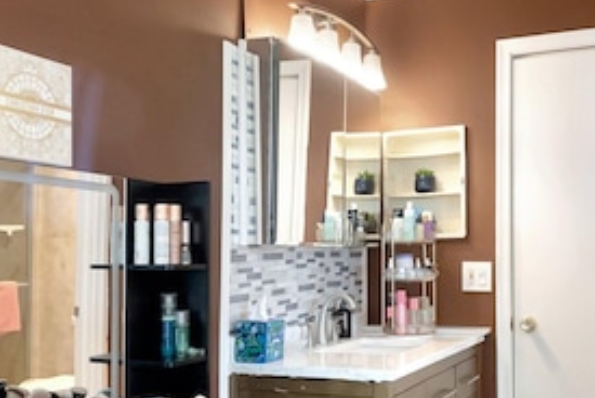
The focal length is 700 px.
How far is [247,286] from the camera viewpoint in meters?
2.55

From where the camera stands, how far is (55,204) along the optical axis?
1.73m

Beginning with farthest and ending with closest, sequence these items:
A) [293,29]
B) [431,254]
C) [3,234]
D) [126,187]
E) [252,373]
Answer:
[431,254] → [293,29] → [252,373] → [126,187] → [3,234]

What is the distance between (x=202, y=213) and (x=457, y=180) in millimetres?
1543

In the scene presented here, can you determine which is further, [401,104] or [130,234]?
[401,104]

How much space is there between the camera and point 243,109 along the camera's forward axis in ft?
8.15

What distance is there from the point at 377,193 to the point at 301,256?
1.74 feet

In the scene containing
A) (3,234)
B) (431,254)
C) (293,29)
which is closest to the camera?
(3,234)

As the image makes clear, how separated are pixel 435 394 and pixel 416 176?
1164mm

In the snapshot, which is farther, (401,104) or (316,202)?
(401,104)

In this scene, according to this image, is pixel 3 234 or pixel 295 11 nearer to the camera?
pixel 3 234

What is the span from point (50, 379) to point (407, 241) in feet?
5.83

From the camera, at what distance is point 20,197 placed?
1.65 meters

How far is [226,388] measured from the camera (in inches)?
90.6

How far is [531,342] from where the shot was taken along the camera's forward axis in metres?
2.98

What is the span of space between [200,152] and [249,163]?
0.25 metres

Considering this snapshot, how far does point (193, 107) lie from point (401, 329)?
1.40 meters

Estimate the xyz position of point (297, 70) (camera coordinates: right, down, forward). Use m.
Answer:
(0.01, -0.47, 2.66)

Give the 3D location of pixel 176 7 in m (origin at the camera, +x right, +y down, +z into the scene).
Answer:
(-0.36, -0.58, 2.24)

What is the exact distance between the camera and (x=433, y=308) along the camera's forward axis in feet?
10.3

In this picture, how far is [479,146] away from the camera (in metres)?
3.16

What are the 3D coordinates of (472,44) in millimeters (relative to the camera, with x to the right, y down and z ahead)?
(821, -713, 3217)

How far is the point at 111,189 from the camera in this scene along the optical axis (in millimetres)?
1888
